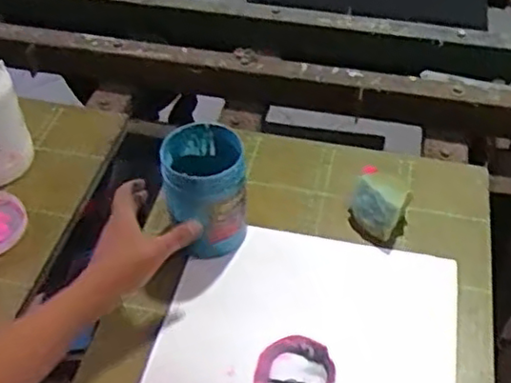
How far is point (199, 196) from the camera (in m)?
0.687
